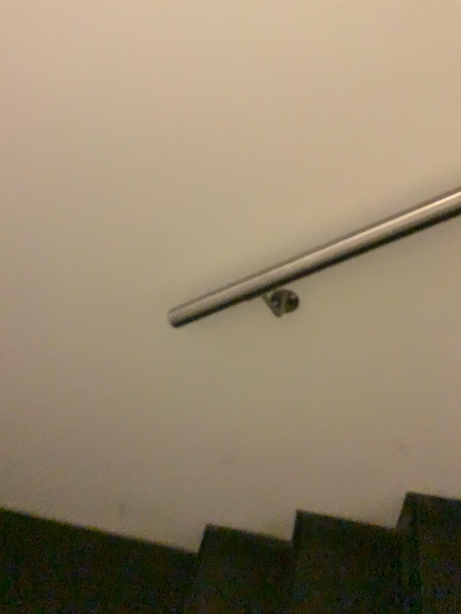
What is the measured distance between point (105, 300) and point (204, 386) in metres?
0.31

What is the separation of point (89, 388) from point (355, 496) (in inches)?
29.8

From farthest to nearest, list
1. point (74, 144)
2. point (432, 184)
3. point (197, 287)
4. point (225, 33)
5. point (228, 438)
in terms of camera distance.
point (228, 438) > point (197, 287) > point (74, 144) > point (432, 184) > point (225, 33)

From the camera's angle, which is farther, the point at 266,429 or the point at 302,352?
the point at 266,429

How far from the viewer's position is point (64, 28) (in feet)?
2.81

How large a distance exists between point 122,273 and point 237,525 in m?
0.90

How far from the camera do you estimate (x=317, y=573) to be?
4.33 ft

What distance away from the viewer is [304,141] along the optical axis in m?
0.87

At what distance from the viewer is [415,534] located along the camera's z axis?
1.28 m

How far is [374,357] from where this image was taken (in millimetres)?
1100

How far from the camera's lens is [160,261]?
3.55 ft

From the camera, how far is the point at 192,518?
1.60m

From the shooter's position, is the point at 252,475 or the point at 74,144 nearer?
the point at 74,144

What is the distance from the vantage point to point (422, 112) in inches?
31.8

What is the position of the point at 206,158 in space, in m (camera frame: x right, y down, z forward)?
(-0.04, -0.25, 0.93)

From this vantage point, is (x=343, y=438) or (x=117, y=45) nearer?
(x=117, y=45)

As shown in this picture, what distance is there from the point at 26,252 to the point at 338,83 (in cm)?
74

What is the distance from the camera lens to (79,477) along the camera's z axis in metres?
1.60

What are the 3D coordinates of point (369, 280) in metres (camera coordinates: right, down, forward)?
(0.27, -0.04, 1.00)

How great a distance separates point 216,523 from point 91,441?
46cm

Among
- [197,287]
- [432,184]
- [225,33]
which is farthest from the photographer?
[197,287]

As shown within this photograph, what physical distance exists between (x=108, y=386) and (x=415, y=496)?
83 centimetres

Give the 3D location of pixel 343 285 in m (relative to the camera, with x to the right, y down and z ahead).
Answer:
(0.22, -0.03, 1.02)
